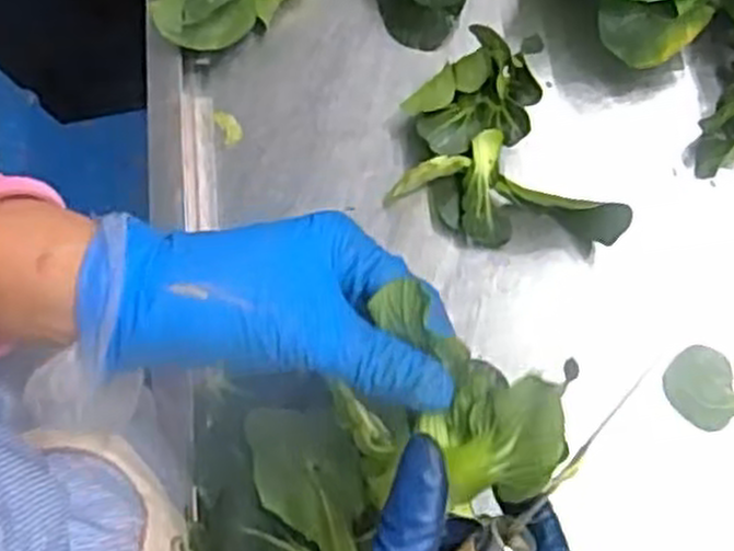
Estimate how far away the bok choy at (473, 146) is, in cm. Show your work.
Edge pixels: (385, 204), (626, 204)
Actual span ≈ 12.7 cm
Span in the image = 626 - 385 = 241 px
Focal length ≈ 870 px
Depth = focal length * actual span / span in the image = 870 * 12.7 / 241 = 45.8 cm
